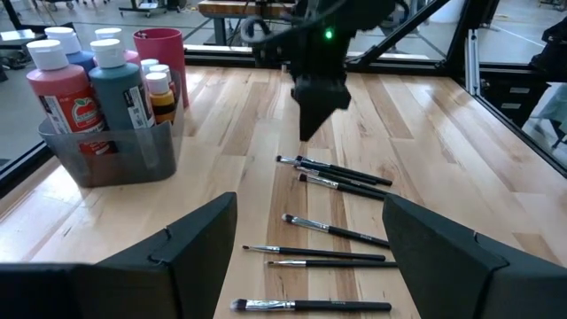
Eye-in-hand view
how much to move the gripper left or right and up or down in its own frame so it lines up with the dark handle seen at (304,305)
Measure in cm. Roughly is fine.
In the tool frame, pointing the fingers straight at the dark handle seen at (304,305) calls for a shift of 1 centimetre to the right and 14 centimetres down.

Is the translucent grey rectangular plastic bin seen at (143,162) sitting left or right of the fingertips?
Left, as far as I can tell.

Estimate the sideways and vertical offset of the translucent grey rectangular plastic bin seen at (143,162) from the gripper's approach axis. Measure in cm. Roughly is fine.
It's 18 centimetres to the left and 6 centimetres down in the gripper's frame.

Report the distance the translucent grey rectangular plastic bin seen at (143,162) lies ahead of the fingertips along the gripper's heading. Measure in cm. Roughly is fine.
Estimated 23 centimetres.

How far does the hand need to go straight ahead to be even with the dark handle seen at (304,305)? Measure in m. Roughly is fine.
The dark handle seen at (304,305): 0.09 metres.

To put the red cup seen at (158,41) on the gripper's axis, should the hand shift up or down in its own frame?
In the end effector's frame, the vertical direction toward the red cup seen at (158,41) is up.

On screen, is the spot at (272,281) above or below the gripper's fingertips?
The spot at (272,281) appears below the gripper's fingertips in the shot.

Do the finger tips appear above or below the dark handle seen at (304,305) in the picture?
The finger tips appear above the dark handle seen at (304,305) in the picture.

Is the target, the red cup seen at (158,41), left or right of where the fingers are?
Should be left.

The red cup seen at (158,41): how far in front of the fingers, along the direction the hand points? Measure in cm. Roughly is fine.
Approx. 39 centimetres.

